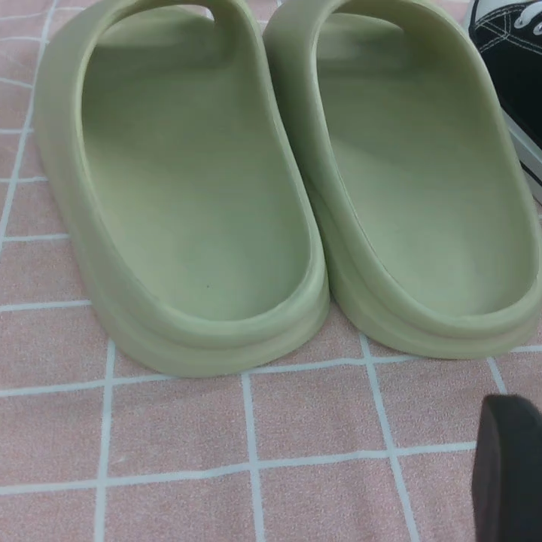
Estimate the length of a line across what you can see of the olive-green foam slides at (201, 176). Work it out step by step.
True size ≈ 9.8 cm
Opposite edges: (61, 217), (291, 151)
Apparent size = √((291 - 61)² + (217 - 151)²) = 239 px
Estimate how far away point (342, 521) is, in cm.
23.7
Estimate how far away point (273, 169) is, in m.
0.30
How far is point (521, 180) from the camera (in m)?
0.32
